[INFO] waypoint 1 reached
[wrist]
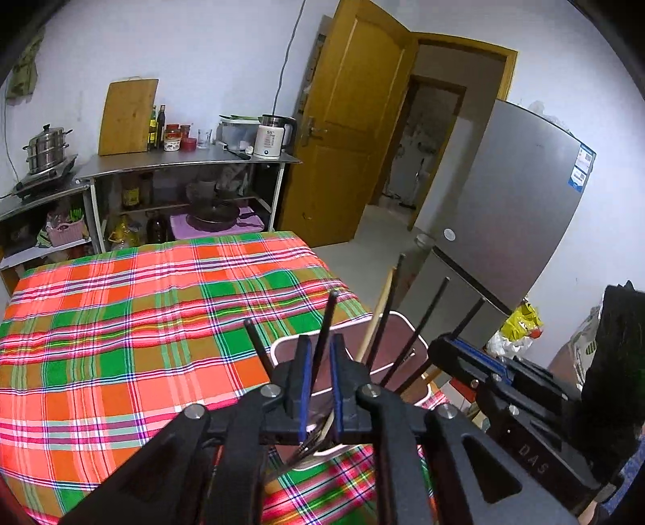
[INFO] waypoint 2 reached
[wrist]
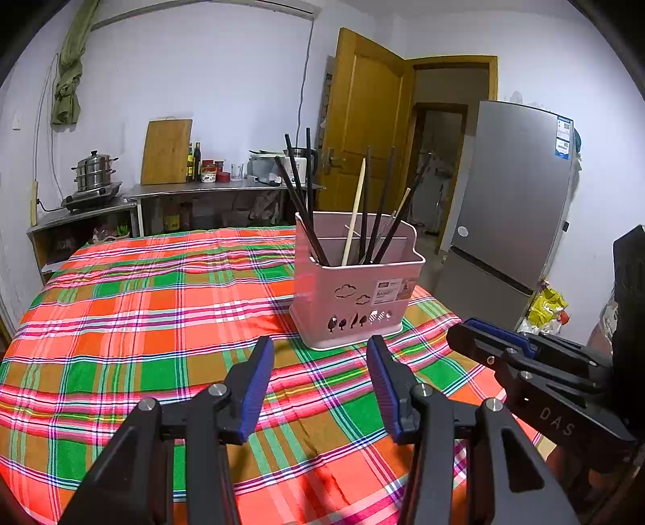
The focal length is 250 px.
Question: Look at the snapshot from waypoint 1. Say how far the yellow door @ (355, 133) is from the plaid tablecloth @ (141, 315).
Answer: around 164.5 cm

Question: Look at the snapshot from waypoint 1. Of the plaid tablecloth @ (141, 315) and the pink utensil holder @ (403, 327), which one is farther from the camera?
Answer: the plaid tablecloth

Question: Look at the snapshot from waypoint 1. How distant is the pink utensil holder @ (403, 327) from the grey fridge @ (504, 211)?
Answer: around 86.3 cm

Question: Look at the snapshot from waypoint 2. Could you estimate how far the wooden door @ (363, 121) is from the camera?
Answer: around 149.8 cm

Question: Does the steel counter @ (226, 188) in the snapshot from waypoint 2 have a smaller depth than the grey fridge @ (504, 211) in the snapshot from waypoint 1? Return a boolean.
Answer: false

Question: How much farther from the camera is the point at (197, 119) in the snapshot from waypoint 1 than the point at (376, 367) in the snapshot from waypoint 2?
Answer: 102.8 cm

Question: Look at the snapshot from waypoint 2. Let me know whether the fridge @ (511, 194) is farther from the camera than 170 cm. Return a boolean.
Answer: false

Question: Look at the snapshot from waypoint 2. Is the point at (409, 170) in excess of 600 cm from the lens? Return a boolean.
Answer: false

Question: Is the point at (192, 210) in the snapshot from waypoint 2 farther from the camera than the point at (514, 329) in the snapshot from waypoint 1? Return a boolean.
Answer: true

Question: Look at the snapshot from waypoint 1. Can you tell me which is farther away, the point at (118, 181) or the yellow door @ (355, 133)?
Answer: the yellow door @ (355, 133)

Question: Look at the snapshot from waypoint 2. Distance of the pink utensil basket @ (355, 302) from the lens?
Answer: around 27.4 cm

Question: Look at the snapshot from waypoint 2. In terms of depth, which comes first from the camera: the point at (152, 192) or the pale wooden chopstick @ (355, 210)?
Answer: the pale wooden chopstick @ (355, 210)

